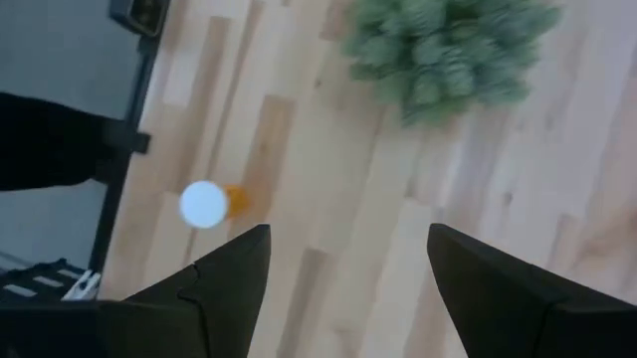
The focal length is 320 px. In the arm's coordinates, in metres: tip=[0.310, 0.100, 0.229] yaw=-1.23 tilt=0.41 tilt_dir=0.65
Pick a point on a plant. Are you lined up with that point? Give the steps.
Plant: at (445, 51)
Going straight down, the gripper lands at: (359, 203)
Error right in the picture: about 0.062 m
Error up in the picture: about 0.113 m
Picture right, in the arm's axes = (cos(yaw), sin(yaw)) = (cos(-1.23), sin(-1.23)) = (0.334, -0.942)
Picture up, in the arm's axes = (-sin(yaw), cos(yaw)) = (0.942, 0.334)
Move = error right * picture right + error up * picture up = 0.062 * (0.334, -0.942) + 0.113 * (0.942, 0.334) = (0.127, -0.021) m
Goal = tip + move = (0.310, 0.100) + (0.127, -0.021) = (0.437, 0.079) m
Length of the move = sqrt(0.127^2 + (-0.021)^2) = 0.129 m
Lined up (within 0.02 m)? 0.129 >= 0.02, so no
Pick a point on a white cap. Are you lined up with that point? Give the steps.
White cap: at (204, 199)
Going straight down, the gripper lands at: (359, 203)
Error right in the picture: about -0.147 m
Error up in the picture: about 0.007 m
Picture right, in the arm's axes = (cos(yaw), sin(yaw)) = (cos(-1.23), sin(-1.23)) = (0.334, -0.942)
Picture up, in the arm's axes = (-sin(yaw), cos(yaw)) = (0.942, 0.334)
Move = error right * picture right + error up * picture up = -0.147 * (0.334, -0.942) + 0.007 * (0.942, 0.334) = (-0.043, 0.141) m
Goal = tip + move = (0.310, 0.100) + (-0.043, 0.141) = (0.267, 0.241) m
Length of the move = sqrt((-0.043)^2 + 0.141^2) = 0.147 m
Lined up (within 0.02 m)? 0.147 >= 0.02, so no
